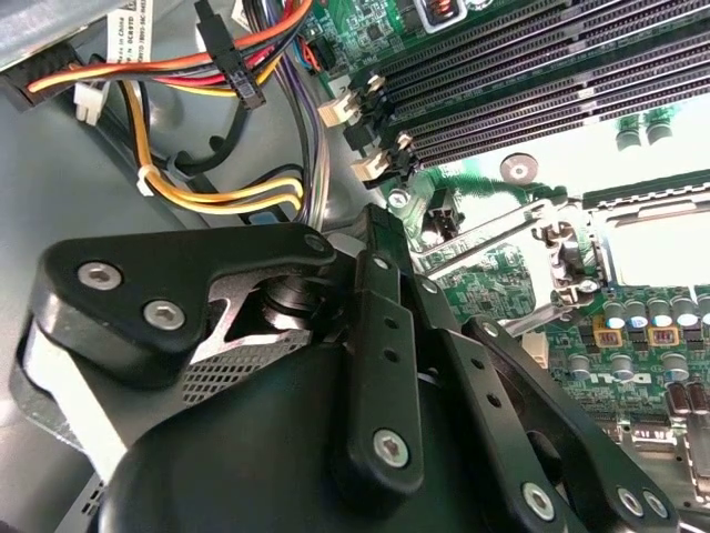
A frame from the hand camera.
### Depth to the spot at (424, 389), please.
3.6 inches

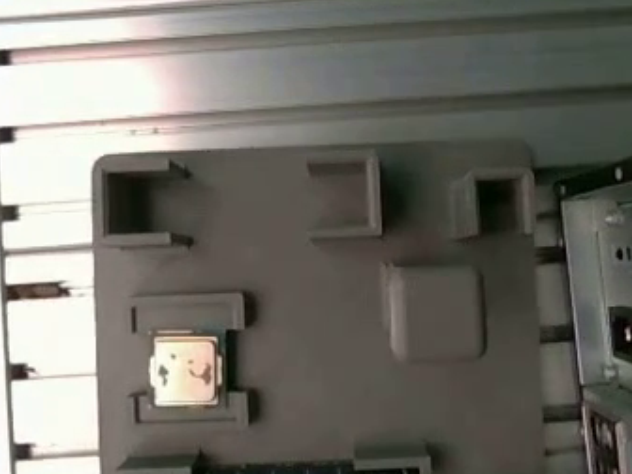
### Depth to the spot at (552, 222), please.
14.7 inches

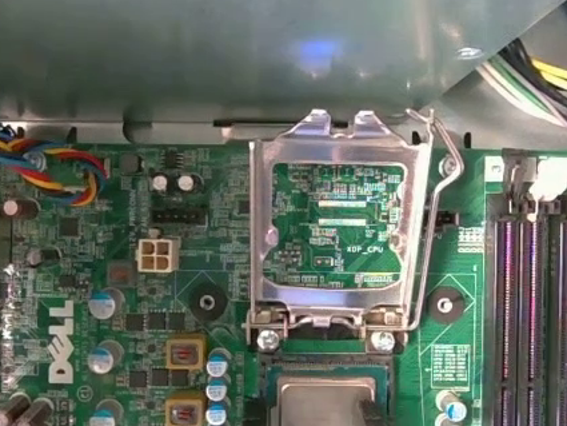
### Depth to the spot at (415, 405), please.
6.6 inches

